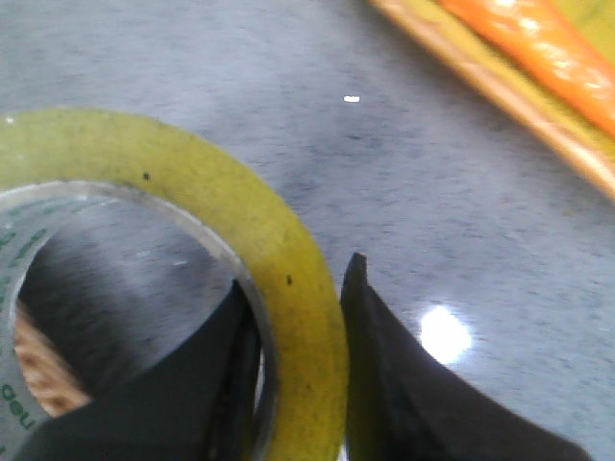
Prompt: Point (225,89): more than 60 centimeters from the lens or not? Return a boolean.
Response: false

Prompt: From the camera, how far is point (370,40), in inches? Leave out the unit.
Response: 11.1

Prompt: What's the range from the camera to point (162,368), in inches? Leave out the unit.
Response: 3.0

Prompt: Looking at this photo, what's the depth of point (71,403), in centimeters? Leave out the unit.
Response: 19.6

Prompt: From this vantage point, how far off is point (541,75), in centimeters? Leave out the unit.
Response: 24.5

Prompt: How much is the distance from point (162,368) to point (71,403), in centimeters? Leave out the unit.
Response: 15.1

